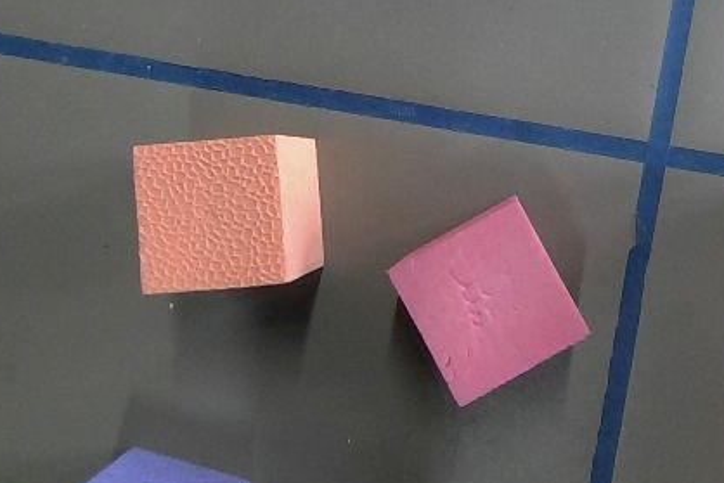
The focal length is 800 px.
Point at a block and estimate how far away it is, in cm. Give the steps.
Pixel: (494, 312)
Endpoints: (450, 232), (525, 370)
Span in the image = √((525 - 450)² + (370 - 232)²) = 157 px
True span ≈ 6.2 cm
Distance from the camera = focal length · true span / span in the image = 800 · 6.2 / 157 = 31.6 cm
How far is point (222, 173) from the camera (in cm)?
32.1
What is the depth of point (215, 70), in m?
0.384
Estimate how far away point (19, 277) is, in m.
0.387
